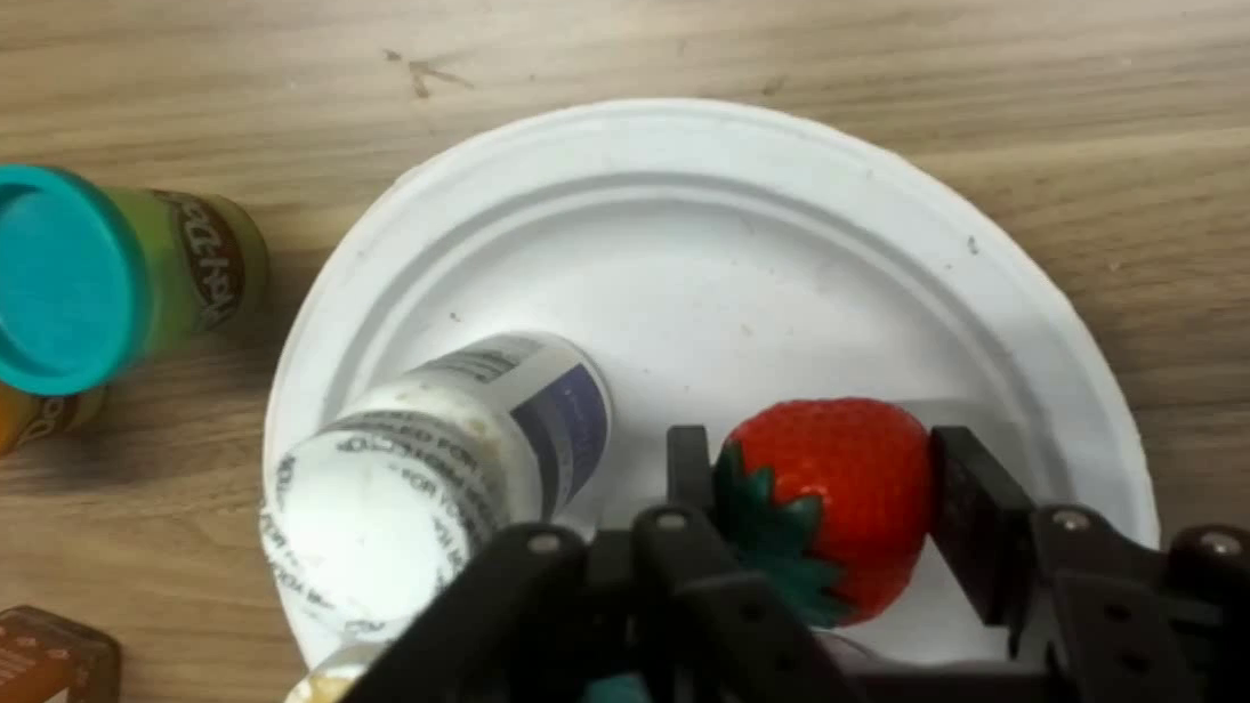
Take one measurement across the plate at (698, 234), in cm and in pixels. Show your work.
Real size ≈ 18.0 cm
Opposite edges: (305, 302), (1084, 327)
Size in pixels = √((1084 − 305)² + (327 − 302)²) = 779 px
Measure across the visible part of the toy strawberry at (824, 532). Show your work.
Real size ≈ 4.3 cm
Opposite edges: (820, 400), (827, 625)
Size in pixels = √((827 − 820)² + (625 − 400)²) = 225 px
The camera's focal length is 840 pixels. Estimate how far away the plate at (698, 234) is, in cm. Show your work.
Depth = focal length × real size ÷ size in pixels = 840 × 18.0 ÷ 779 = 19.4 cm
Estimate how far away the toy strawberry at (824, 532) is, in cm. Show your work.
Depth = focal length × real size ÷ size in pixels = 840 × 4.3 ÷ 225 = 16.1 cm
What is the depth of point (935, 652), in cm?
21.0
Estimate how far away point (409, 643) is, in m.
0.10
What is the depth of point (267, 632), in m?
0.26
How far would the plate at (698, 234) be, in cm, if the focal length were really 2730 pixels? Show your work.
Depth = focal length × real size ÷ size in pixels = 2730 × 18.0 ÷ 779 = 63.1 cm
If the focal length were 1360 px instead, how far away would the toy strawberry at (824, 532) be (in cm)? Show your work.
Depth = focal length × real size ÷ size in pixels = 1360 × 4.3 ÷ 225 = 26.0 cm
